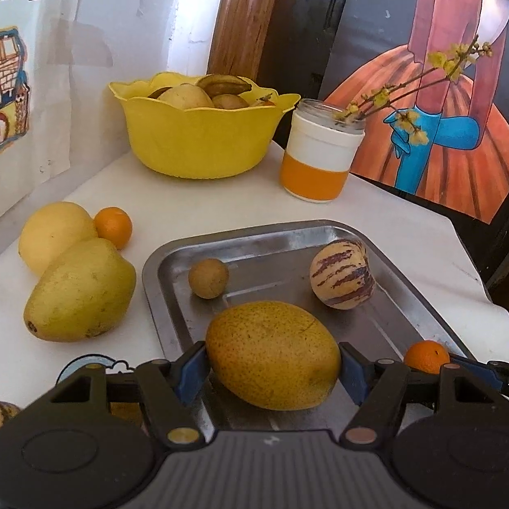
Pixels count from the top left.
(1) When the wrist drifts right in the image from above the small brown fruit seen at 209,278, is it going toward or away from the yellow fruit seen at 53,234?
Solution: Away from.
(2) Would the mango lead if the small brown fruit seen at 209,278 and the mango got reeled in toward the camera together?
Solution: Yes.
(3) Which word wrongly describes where the small brown fruit seen at 209,278 is relative to the pear, right or left?
Solution: Left.
(4) Scanning this photo from bottom to top, which do you reach first, the yellow fruit seen at 53,234 or the mango?
Solution: The mango.
